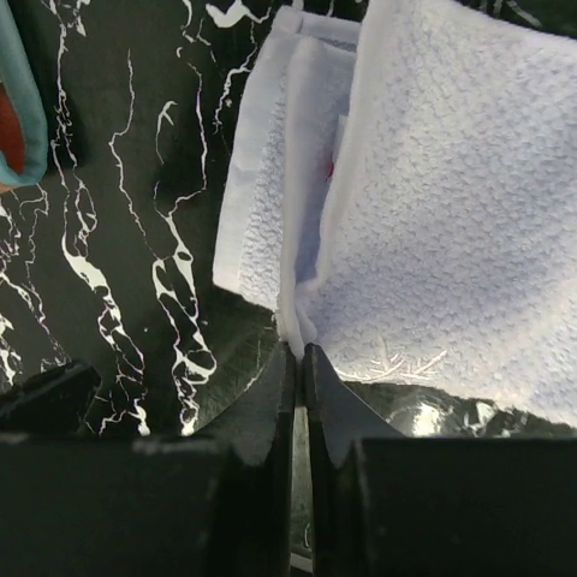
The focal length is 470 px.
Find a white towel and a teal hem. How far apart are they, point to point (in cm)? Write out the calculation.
White towel: at (499, 263), depth ~ 16.5 cm
Teal hem: at (5, 39), depth ~ 19.7 cm
Offset in the image plane ~ 21.8 cm
Depth offset = 19.7 - 16.5 = 3.2 cm
Distance = sqrt(offset in the image plane**2 + depth offset**2) = sqrt(21.8**2 + 3.2**2) = 22.0 cm
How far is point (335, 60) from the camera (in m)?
0.159
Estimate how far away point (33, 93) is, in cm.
20.8
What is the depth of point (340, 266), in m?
0.179
